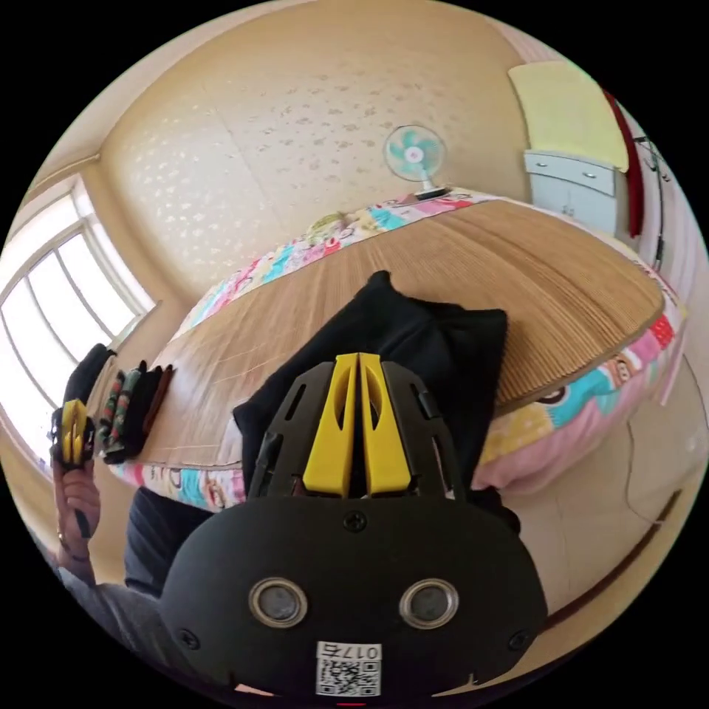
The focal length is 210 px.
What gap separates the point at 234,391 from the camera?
1.429ft

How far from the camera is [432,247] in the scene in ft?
1.749

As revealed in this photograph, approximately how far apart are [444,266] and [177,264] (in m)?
2.470

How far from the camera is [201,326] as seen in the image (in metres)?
0.992

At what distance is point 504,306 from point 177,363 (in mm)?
1243

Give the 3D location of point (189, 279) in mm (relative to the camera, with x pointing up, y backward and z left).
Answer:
(892, -1695, 1761)

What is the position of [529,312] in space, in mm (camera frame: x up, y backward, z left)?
(84, -268, -292)

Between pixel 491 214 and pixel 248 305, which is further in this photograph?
pixel 248 305

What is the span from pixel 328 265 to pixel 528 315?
695 millimetres

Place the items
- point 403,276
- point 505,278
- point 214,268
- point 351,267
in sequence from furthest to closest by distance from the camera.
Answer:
point 214,268 → point 351,267 → point 403,276 → point 505,278

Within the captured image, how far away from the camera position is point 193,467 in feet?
1.045

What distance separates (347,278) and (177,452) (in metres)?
0.667

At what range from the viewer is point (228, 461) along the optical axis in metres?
0.299

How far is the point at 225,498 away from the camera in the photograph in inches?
10.16

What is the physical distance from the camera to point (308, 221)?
4.657ft

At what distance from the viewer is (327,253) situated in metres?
0.905

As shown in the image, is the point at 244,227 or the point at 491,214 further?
the point at 244,227

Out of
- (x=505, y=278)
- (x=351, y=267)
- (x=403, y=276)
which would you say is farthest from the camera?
(x=351, y=267)

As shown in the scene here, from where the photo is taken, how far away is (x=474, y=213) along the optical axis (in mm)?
616

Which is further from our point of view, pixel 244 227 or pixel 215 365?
pixel 244 227

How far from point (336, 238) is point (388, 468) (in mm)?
1191

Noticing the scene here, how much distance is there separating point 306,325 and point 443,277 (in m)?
0.347

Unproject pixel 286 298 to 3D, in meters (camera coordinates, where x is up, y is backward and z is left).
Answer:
(0.233, -0.698, 0.244)
